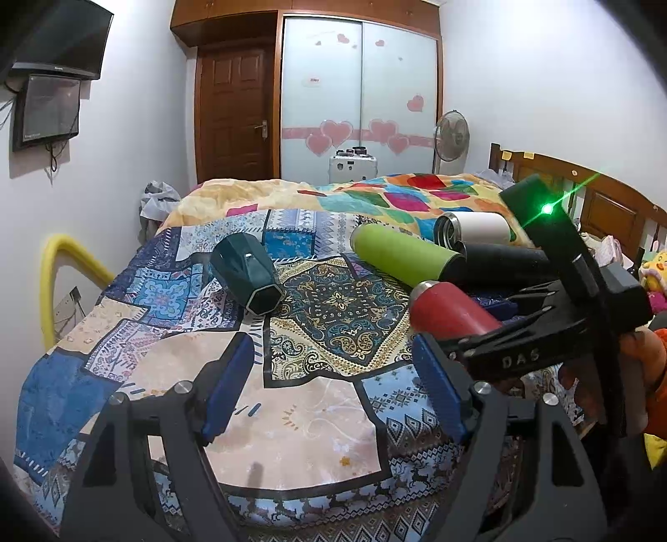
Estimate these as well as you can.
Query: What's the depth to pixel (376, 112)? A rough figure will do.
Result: 6 feet
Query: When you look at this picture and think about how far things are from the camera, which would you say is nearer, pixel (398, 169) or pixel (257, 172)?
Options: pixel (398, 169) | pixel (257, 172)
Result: pixel (398, 169)
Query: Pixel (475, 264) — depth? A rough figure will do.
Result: 1 foot
